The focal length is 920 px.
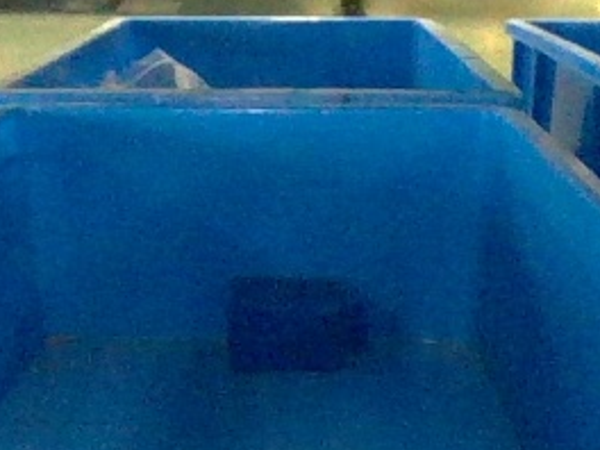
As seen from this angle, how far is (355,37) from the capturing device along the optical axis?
39.53 inches

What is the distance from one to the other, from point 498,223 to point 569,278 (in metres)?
0.13

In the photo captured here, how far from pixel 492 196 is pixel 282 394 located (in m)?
0.17

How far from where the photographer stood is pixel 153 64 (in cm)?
81.9

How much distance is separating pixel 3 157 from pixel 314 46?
0.53m

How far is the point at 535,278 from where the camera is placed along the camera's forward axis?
18.02 inches

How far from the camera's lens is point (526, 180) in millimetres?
482

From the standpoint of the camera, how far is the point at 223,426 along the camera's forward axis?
1.668 feet

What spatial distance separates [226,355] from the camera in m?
0.58

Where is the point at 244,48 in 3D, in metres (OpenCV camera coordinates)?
(-0.061, -0.190, 1.018)

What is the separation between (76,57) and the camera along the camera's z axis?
0.80 m

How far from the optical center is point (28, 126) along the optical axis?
0.57 meters

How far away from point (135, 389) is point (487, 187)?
24.3 centimetres

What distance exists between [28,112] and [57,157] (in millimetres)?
32

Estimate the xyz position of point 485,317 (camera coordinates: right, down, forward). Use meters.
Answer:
(0.112, 0.056, 0.555)

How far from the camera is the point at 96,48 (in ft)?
2.86

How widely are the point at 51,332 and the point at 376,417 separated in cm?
22.9

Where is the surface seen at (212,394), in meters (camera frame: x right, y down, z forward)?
(-0.052, 0.101, 0.539)
